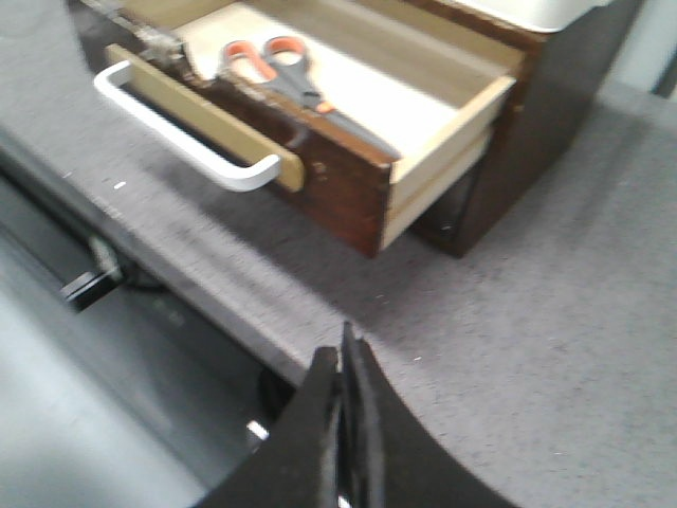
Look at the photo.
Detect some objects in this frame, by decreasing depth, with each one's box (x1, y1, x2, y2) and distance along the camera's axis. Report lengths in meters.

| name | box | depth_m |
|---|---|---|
| wooden drawer box | [107, 0, 551, 256] | 0.440 |
| orange-handled scissors | [224, 36, 401, 160] | 0.430 |

